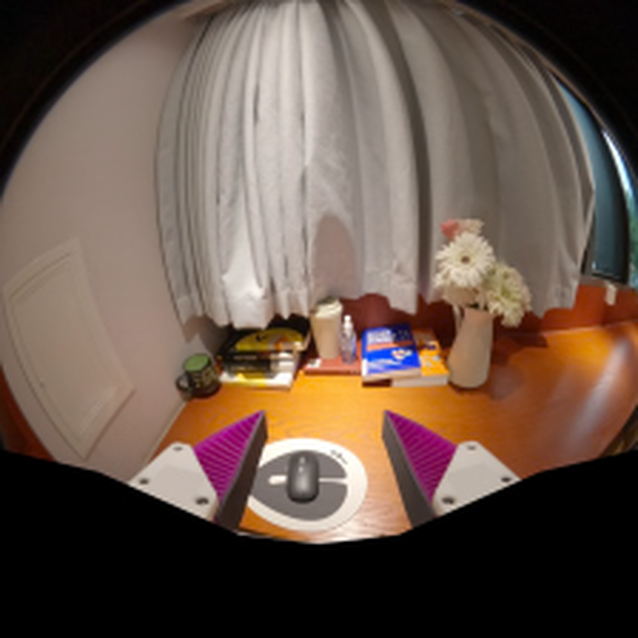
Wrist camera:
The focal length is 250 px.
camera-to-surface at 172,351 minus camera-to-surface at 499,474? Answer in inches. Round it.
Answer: About 20 inches
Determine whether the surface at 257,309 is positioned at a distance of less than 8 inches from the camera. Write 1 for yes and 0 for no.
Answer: 0
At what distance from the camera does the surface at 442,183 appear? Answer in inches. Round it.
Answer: About 18 inches
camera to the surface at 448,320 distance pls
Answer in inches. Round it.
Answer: About 28 inches
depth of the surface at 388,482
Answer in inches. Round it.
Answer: About 14 inches
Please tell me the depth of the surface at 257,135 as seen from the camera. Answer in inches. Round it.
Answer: About 16 inches
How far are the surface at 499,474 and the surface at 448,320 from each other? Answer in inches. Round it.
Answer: About 29 inches
